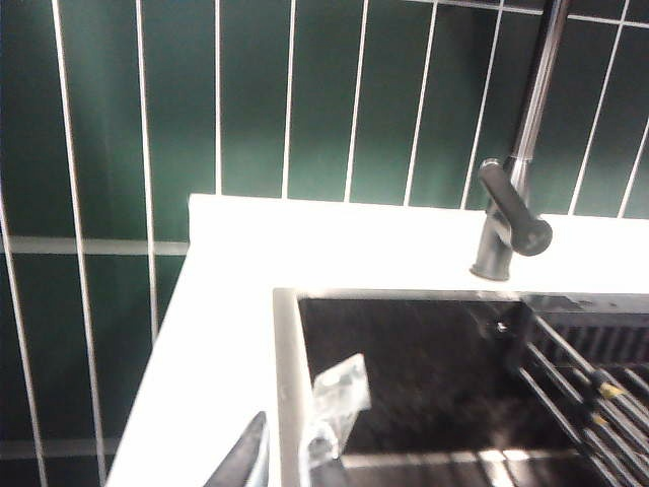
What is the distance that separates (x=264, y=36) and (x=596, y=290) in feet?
1.533

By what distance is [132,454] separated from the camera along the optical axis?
251 millimetres

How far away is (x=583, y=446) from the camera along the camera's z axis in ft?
1.274

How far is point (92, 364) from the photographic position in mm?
591

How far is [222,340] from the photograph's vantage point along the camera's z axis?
1.189 feet

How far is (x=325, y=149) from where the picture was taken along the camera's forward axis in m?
0.540

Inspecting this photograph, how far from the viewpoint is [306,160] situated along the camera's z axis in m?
0.542

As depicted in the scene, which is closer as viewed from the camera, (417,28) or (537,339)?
(537,339)

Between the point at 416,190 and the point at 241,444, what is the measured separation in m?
0.518

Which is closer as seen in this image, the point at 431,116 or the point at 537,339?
the point at 537,339

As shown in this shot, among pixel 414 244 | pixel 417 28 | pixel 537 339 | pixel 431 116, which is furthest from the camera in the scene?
pixel 414 244

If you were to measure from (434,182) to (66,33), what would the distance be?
0.430 metres

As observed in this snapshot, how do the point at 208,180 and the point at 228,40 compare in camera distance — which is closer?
the point at 228,40

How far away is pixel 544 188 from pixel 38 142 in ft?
1.966

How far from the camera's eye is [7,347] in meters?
0.564

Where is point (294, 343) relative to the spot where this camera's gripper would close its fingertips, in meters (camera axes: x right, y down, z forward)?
(-0.022, 0.041, 0.270)

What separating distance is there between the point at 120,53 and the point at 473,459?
59.0cm

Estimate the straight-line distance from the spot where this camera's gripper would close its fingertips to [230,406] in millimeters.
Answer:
216

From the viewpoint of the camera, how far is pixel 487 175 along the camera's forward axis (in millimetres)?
432

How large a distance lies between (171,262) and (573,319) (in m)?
0.452

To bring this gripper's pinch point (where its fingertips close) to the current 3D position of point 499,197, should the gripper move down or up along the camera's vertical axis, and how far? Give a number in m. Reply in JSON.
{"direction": "up", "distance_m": 0.083}

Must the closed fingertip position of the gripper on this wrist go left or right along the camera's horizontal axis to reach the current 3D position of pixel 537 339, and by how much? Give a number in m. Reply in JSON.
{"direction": "right", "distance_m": 0.216}

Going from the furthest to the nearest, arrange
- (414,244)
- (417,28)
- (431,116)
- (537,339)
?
(414,244) → (431,116) → (417,28) → (537,339)

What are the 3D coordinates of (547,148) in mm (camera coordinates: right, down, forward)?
(270, -121, 584)

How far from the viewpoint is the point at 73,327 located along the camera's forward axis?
1.864 ft

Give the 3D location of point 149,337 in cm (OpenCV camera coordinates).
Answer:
(-23.4, 11.8, 58.9)

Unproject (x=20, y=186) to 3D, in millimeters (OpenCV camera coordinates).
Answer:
(-339, -64, 502)
